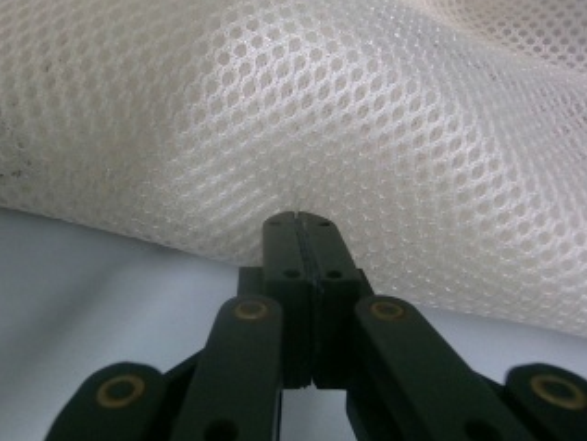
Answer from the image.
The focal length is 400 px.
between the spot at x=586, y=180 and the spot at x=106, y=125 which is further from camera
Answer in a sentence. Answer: Of the pair the spot at x=586, y=180 and the spot at x=106, y=125, the one farther out is the spot at x=586, y=180.
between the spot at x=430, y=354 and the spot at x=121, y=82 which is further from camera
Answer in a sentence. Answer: Of the pair the spot at x=430, y=354 and the spot at x=121, y=82, the one farther out is the spot at x=121, y=82.
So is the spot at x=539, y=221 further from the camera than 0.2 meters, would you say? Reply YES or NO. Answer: NO
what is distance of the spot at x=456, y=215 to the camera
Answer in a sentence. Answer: The spot at x=456, y=215 lies at roughly 0.117 meters from the camera.
